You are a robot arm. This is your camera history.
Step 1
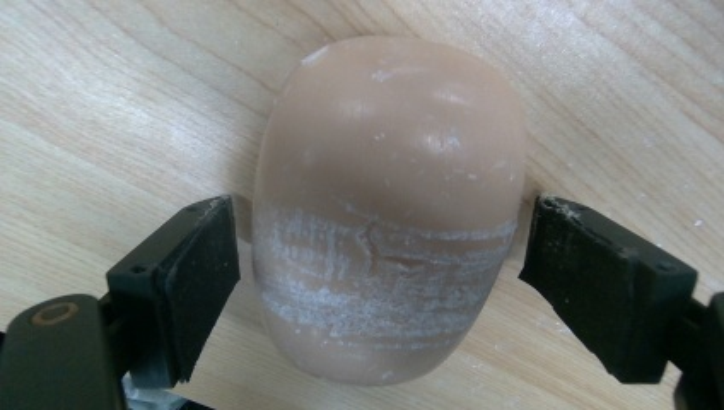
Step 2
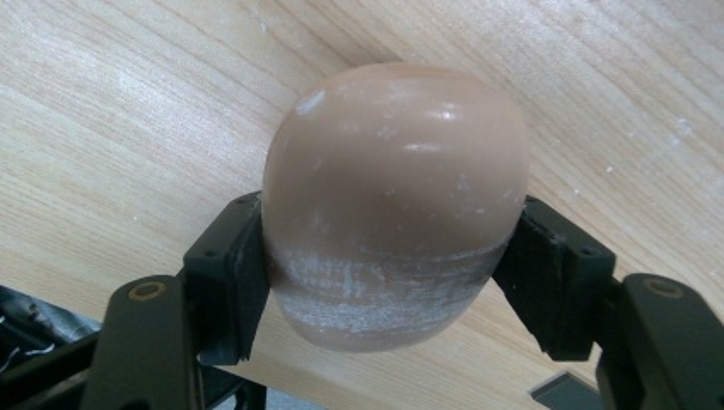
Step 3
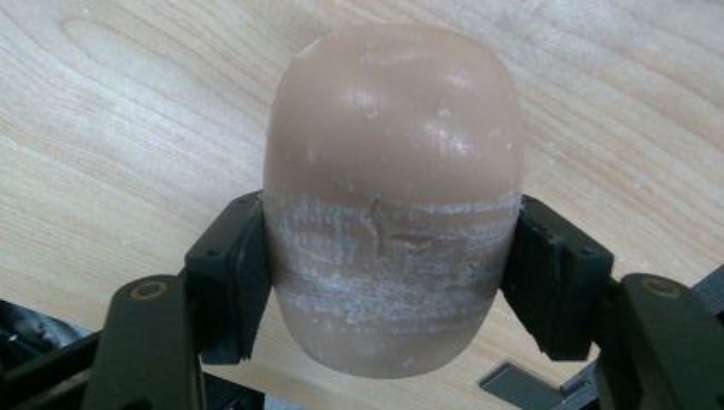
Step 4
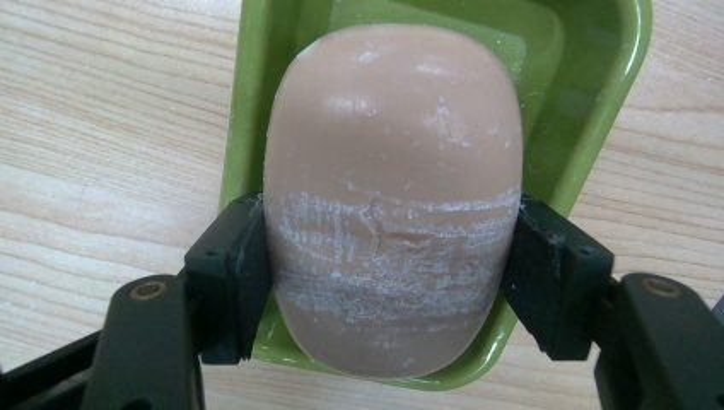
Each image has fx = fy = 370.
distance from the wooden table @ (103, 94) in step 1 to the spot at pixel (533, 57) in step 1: 9.9cm
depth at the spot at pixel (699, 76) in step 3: 11.9cm
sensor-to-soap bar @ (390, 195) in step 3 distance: 7.0cm
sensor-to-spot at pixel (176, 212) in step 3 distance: 14.1cm
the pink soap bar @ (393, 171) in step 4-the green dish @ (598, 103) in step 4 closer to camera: the pink soap bar
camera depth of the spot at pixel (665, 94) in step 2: 9.9cm
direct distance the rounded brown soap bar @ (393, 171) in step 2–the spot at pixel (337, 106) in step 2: 1.5cm
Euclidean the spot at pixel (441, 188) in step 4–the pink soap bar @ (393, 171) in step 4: 1.0cm
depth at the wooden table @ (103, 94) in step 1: 8.7cm
